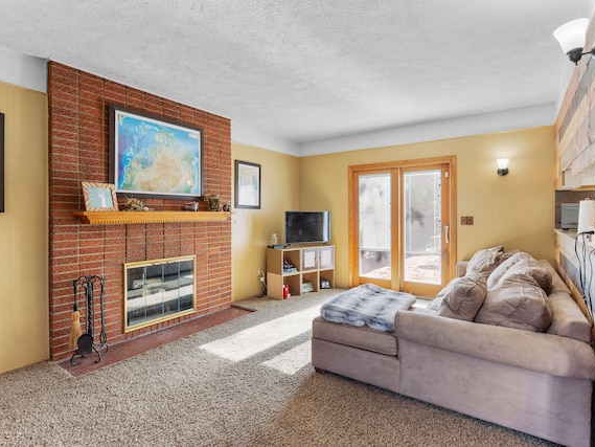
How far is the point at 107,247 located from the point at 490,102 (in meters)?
4.38

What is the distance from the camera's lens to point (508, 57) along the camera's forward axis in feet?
9.39

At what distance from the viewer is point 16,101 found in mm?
2620

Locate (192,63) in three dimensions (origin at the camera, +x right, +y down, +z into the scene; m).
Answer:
(-0.89, -1.36, 2.85)

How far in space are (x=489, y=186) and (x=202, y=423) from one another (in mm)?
4210

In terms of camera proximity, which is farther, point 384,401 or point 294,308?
point 294,308

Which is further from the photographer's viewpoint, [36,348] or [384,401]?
[36,348]

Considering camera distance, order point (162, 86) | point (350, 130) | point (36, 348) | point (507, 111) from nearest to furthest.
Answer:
1. point (36, 348)
2. point (162, 86)
3. point (507, 111)
4. point (350, 130)

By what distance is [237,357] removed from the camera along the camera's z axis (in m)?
2.96

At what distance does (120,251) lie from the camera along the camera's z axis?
3235mm

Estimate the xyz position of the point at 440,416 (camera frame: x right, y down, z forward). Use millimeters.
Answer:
(877, 1184, 2142)

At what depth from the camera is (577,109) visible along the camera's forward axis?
2.43 metres

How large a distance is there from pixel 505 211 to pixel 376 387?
10.1ft

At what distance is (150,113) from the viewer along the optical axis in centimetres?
347

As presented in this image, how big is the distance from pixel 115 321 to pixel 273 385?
1.76 m

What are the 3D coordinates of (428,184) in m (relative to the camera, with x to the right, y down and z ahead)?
(1.86, -0.55, 4.97)

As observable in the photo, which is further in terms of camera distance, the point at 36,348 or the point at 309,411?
the point at 36,348

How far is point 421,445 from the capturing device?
1.88 meters

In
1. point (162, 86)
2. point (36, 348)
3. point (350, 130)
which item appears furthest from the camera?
point (350, 130)

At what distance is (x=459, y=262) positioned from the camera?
4.44 m

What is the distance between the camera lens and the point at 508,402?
1963 mm

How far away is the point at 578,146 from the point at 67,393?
3.87 metres

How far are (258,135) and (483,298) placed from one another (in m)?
3.89
